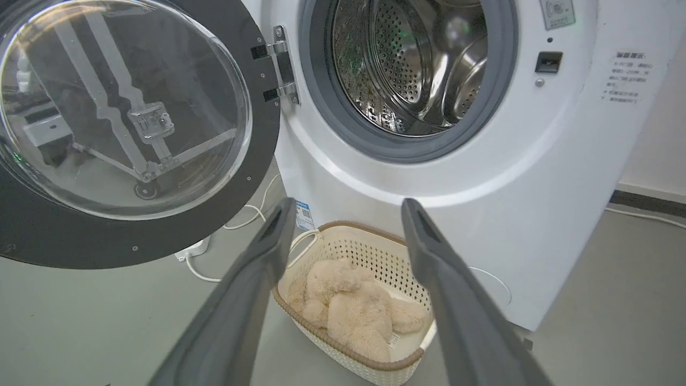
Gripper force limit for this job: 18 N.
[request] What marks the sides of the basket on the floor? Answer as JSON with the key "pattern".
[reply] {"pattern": "rows of small holes"}
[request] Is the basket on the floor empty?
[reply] No, it isn't.
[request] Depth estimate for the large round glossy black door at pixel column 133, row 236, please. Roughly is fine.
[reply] 39 cm
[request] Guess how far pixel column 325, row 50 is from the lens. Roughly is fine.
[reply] 49 cm
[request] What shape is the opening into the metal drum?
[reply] The opening is round.
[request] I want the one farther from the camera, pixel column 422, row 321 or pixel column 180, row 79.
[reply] pixel column 422, row 321
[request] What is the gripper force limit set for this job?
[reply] 18 N
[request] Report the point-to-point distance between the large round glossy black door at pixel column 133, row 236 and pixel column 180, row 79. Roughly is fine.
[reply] 25 cm
